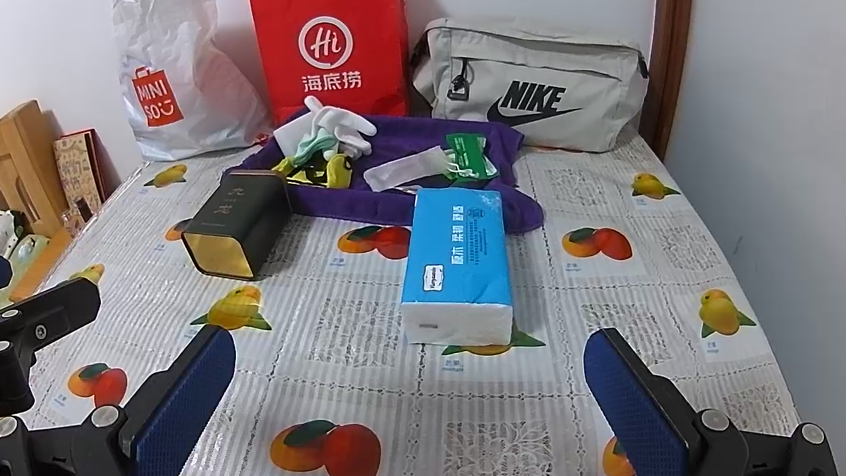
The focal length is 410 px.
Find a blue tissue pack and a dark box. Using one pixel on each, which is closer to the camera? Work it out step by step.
Blue tissue pack: at (455, 291), depth ~ 31.3 cm
Dark box: at (228, 240), depth ~ 37.8 cm
Compare the depths: 31.3 < 37.8
Closer to the camera: blue tissue pack
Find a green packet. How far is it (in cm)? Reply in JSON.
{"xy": [466, 146], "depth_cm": 54.2}
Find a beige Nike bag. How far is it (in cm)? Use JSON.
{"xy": [567, 89], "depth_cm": 55.7}
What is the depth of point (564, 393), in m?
0.289
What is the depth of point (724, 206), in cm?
54.9
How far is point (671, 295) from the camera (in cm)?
35.8
